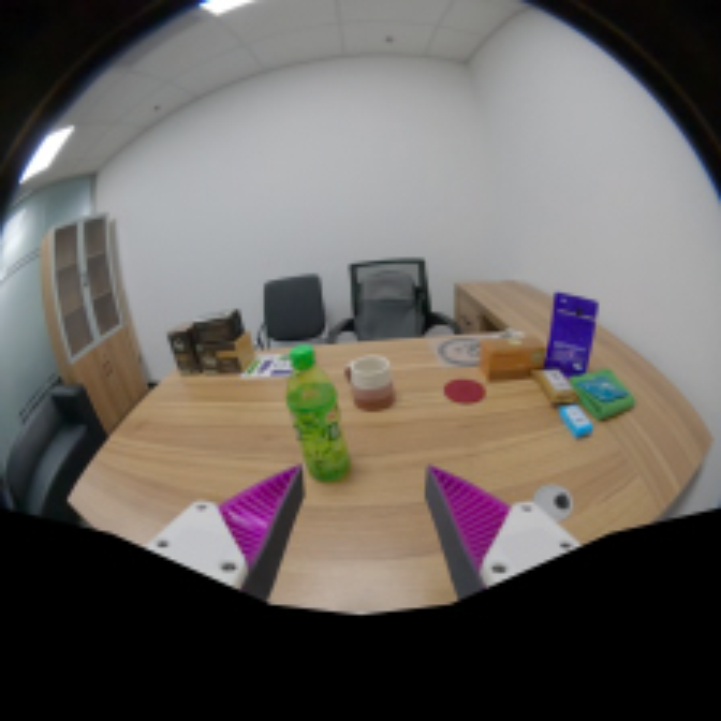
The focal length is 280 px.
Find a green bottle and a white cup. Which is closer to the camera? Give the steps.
Green bottle: pixel (317, 426), depth ≈ 33.8 cm
White cup: pixel (371, 381), depth ≈ 50.6 cm
Comparison: 33.8 < 50.6
Answer: green bottle
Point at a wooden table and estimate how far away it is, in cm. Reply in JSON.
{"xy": [194, 461], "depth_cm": 42.6}
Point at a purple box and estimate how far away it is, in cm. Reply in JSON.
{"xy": [571, 329], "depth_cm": 50.5}
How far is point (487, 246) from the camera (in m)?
1.699
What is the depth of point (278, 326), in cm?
166.1
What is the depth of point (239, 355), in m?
0.707
